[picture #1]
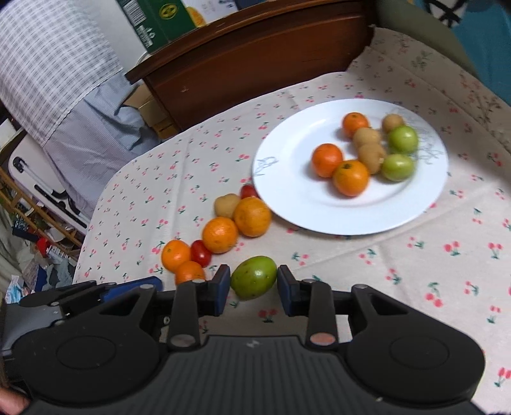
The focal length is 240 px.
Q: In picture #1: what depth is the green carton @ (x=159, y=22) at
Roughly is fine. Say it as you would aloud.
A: Two hundred eighty-five millimetres.
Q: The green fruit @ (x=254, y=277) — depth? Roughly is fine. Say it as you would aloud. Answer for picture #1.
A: One hundred thirty-nine millimetres.
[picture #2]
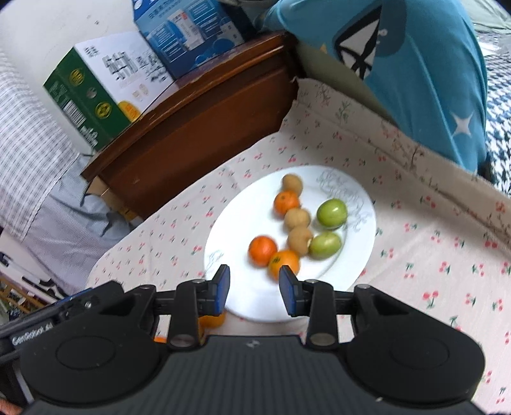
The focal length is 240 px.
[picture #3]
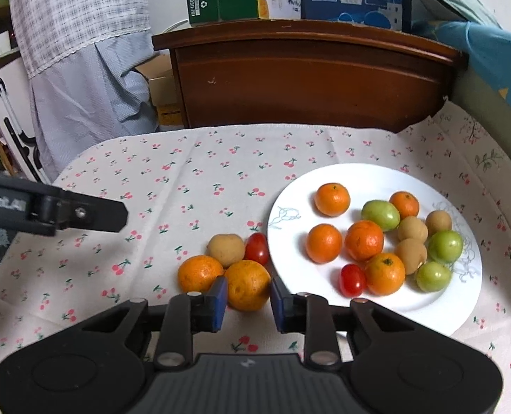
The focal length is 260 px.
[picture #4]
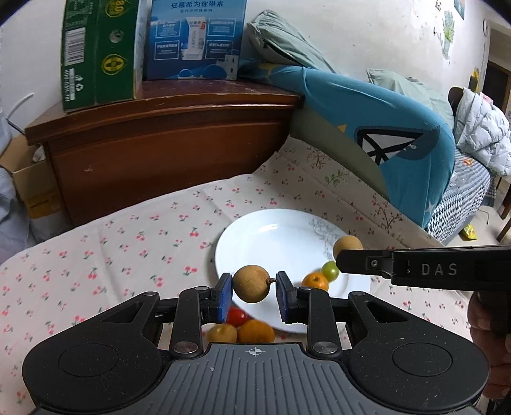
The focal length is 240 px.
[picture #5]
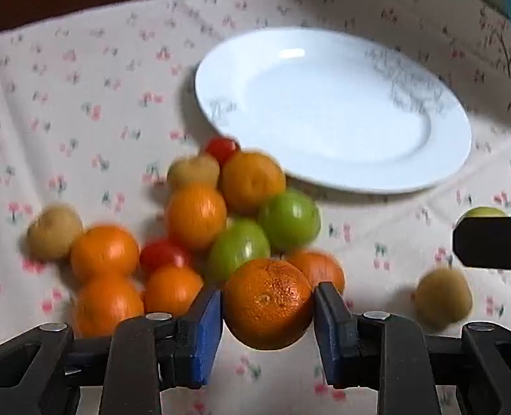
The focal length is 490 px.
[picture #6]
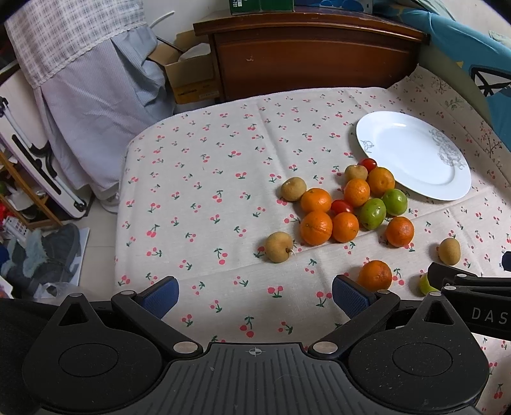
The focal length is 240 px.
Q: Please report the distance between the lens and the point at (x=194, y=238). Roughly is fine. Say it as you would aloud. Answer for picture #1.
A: Two hundred forty-five millimetres.
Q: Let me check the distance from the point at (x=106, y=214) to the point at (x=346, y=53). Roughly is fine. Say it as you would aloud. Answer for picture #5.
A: Two hundred fifty-five millimetres.
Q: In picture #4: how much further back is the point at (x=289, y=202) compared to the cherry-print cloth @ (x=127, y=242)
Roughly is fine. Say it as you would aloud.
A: One hundred thirty-one millimetres.
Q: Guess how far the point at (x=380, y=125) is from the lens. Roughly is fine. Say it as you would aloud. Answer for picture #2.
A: Two hundred six millimetres.
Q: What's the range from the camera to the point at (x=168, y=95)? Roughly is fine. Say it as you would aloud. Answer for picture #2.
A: Three hundred sixty-nine millimetres.
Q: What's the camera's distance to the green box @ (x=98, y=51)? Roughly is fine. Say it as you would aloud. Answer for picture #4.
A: Two hundred three millimetres.
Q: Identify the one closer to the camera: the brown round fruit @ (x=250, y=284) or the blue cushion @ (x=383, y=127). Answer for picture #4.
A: The brown round fruit.
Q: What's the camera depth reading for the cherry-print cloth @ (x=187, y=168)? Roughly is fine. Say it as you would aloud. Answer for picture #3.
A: Three hundred eleven millimetres.
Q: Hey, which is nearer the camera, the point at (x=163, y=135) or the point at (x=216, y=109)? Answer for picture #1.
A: The point at (x=216, y=109).
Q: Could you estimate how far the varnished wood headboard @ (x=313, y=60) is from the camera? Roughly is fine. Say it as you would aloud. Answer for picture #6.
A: Three hundred ninety-four millimetres.
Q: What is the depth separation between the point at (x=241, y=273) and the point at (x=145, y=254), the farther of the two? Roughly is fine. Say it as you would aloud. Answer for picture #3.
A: Seventy-two millimetres.
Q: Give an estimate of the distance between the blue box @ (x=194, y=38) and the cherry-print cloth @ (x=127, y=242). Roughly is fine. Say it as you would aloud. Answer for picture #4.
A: Four hundred eighty-six millimetres.
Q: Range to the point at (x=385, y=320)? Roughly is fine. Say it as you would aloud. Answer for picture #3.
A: Seventy-four millimetres.
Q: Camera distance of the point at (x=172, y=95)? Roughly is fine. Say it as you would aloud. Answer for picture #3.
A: Five hundred forty-eight millimetres.
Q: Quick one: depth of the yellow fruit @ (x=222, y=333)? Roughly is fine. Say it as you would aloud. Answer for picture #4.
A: Two hundred millimetres.
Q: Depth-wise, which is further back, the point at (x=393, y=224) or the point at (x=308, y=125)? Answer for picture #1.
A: The point at (x=308, y=125).
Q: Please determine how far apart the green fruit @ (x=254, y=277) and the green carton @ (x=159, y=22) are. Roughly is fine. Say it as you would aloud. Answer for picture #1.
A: Four hundred twenty-eight millimetres.
